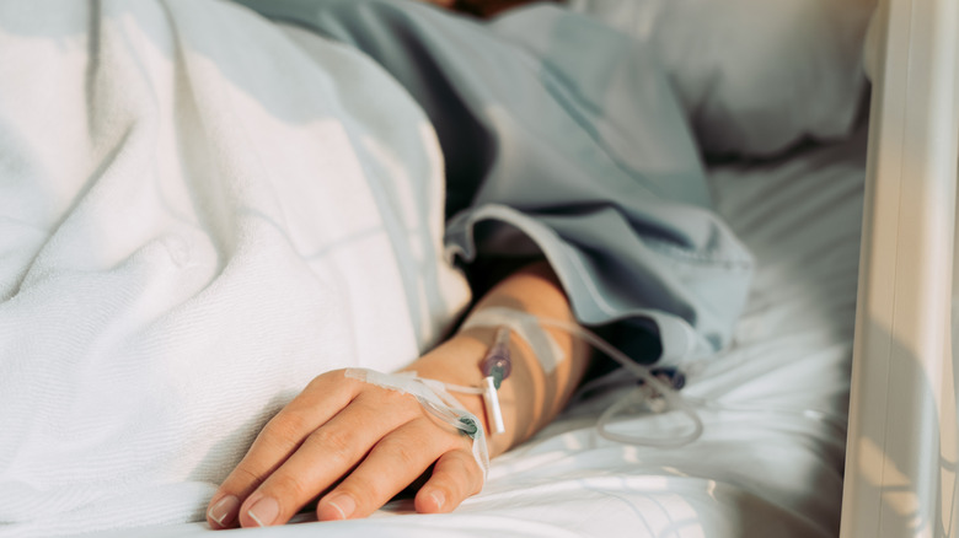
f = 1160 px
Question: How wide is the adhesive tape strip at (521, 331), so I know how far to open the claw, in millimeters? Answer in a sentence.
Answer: The width of the adhesive tape strip at (521, 331) is 16 millimeters.

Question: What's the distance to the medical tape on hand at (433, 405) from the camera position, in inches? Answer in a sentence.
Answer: In camera coordinates, the medical tape on hand at (433, 405) has a depth of 22.0 inches.

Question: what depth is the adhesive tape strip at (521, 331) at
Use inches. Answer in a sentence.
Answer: The z-distance from the camera to the adhesive tape strip at (521, 331) is 28.0 inches.

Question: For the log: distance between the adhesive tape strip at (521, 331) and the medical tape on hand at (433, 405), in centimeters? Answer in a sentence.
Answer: A string stretched from the adhesive tape strip at (521, 331) to the medical tape on hand at (433, 405) would measure 16.3 centimeters.

